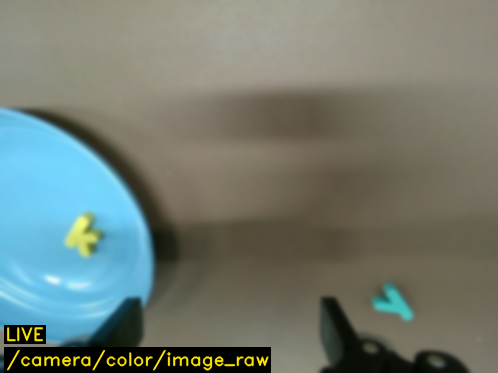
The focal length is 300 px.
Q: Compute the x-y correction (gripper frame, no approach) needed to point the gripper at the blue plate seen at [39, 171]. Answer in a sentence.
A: To center the blue plate seen at [39, 171] on the tool axis, the gripper moves 0.146 metres left and 0.071 metres up.
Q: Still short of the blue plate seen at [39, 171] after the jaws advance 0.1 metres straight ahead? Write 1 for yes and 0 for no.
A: 0
